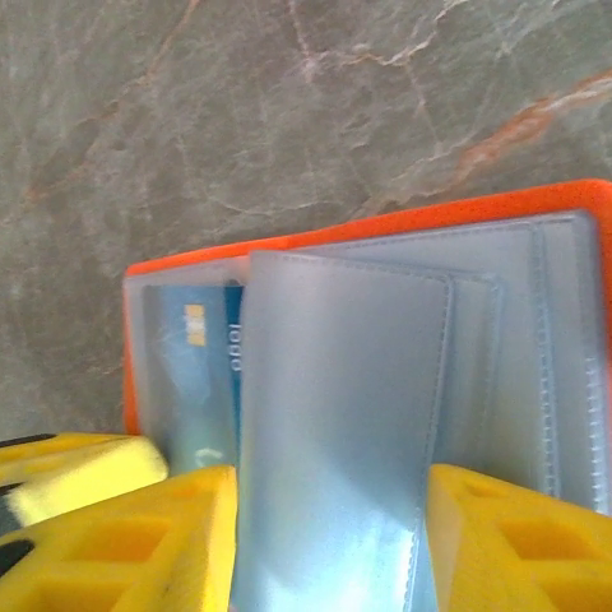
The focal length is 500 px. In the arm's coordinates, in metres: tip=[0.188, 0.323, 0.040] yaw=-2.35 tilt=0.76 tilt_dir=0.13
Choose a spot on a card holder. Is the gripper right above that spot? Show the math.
Card holder: at (344, 344)
Where the gripper would land: (370, 470)
Error right in the picture ≈ -0.005 m
Error up in the picture ≈ 0.025 m
Picture right, in the arm's axes = (cos(yaw), sin(yaw)) = (cos(-2.35), sin(-2.35)) = (-0.703, -0.711)
Picture up, in the arm's axes = (-sin(yaw), cos(yaw)) = (0.711, -0.703)
Move = error right * picture right + error up * picture up = -0.005 * (-0.703, -0.711) + 0.025 * (0.711, -0.703) = (0.021, -0.014) m
New position = tip + move = (0.188, 0.323) + (0.021, -0.014) = (0.209, 0.309) m
Length of the move = sqrt(0.021^2 + (-0.014)^2) = 0.025 m
Lined up (within 0.02 m)? 0.025 >= 0.02, so no
